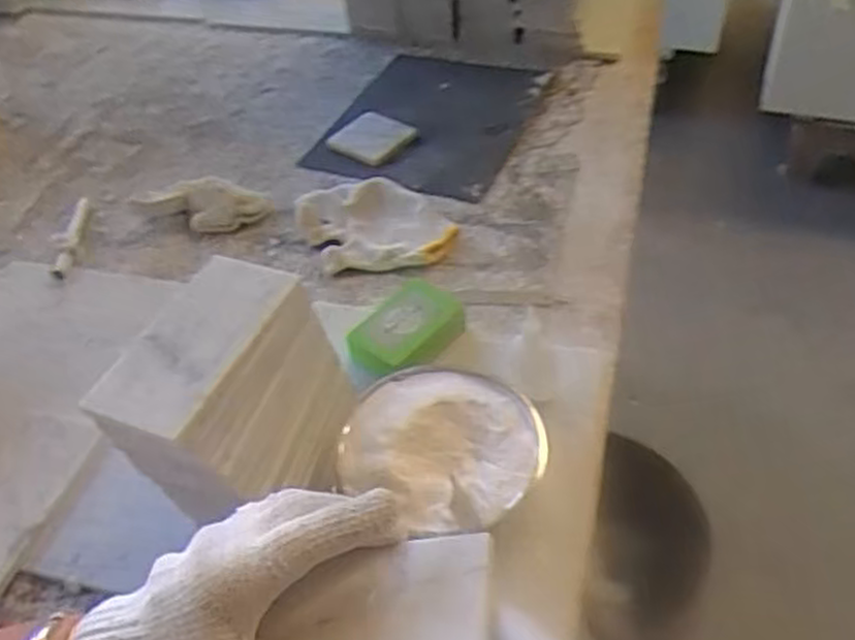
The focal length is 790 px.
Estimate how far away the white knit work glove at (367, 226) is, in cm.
78.5
